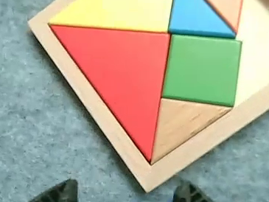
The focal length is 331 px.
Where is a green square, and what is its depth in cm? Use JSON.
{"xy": [201, 70], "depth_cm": 16.7}
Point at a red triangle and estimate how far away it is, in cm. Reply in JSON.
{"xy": [120, 72], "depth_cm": 17.6}
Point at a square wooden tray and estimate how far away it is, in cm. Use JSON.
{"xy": [96, 101], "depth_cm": 17.7}
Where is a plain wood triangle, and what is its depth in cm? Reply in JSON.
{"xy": [183, 123], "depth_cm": 16.4}
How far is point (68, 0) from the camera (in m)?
0.190
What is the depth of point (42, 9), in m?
0.202
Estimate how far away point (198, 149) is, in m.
0.162
